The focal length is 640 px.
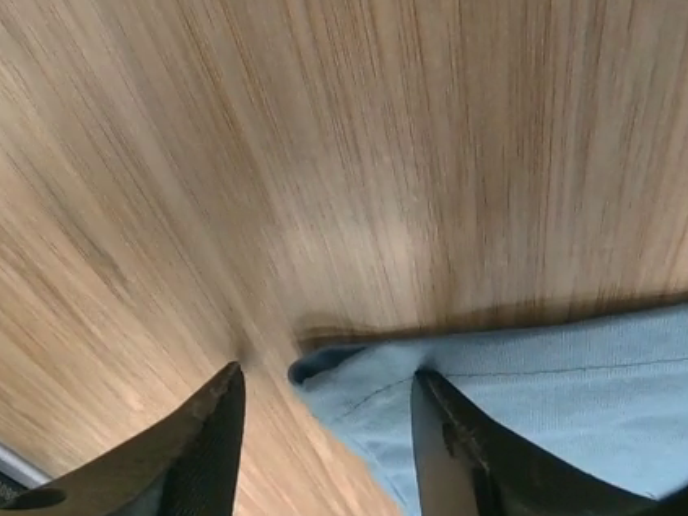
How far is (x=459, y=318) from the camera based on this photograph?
0.129m

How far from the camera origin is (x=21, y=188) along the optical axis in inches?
4.26

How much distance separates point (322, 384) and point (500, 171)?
6.5cm

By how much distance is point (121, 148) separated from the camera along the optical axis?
10.0 centimetres

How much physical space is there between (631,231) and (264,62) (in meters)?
0.066

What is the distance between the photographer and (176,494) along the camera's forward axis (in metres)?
0.084

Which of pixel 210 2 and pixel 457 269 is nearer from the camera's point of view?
pixel 210 2

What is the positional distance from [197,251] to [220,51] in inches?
1.67

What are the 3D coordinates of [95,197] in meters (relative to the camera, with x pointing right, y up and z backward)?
(-0.042, 0.010, -0.109)

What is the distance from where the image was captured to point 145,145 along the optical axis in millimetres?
100

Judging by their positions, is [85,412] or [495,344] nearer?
[495,344]

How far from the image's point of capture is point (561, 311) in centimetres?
12.5

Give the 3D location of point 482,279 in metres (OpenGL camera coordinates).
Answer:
(0.026, -0.004, -0.119)

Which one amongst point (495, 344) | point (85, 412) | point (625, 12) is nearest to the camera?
point (625, 12)

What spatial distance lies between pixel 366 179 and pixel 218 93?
0.086ft

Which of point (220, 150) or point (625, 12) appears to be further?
point (220, 150)

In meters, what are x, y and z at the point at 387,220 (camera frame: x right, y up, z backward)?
(0.007, 0.006, -0.109)

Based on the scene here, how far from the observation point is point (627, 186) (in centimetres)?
10.0

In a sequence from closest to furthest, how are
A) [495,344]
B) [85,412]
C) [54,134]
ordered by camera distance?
[54,134]
[495,344]
[85,412]

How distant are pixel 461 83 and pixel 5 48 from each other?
6.2 centimetres

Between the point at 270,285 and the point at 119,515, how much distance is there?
6.4cm

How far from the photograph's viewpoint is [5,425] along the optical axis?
183 millimetres

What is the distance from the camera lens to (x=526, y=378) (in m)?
0.136
